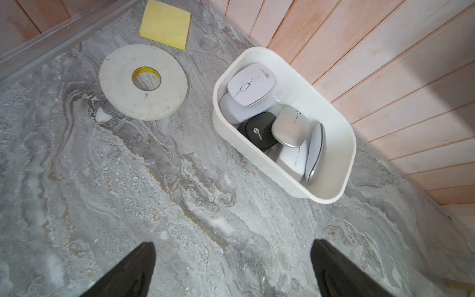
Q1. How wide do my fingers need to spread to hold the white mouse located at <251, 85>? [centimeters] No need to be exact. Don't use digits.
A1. five centimetres

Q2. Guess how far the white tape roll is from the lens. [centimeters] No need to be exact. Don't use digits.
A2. twenty-six centimetres

